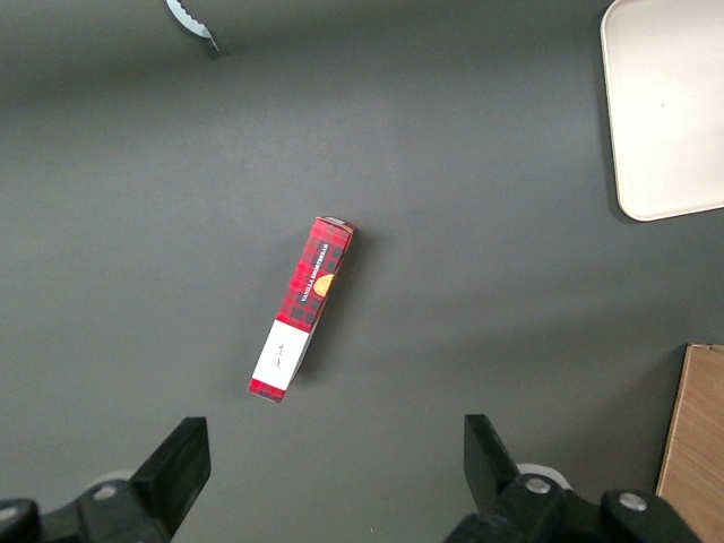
For my depth test, please say which of the tray located at <668, 102> and point <98, 511> is the farther object.
[1] point <98, 511>
[2] the tray located at <668, 102>
Answer:
2
How far back from the lens is point <643, 197>?
[1] 101.1 centimeters
[2] 191.1 centimeters
[3] 53.4 centimeters
Answer:
3
How far is point <147, 514> from me, looking through this camera?
[1] 18.4 centimeters
[2] 9.0 centimeters
Answer:
2
How much more distant than point <161, 206> is point <464, 515>?
[1] 1.8 centimeters
[2] 8.6 centimeters
[3] 5.1 centimeters
[4] 3.0 centimeters
Answer:
2
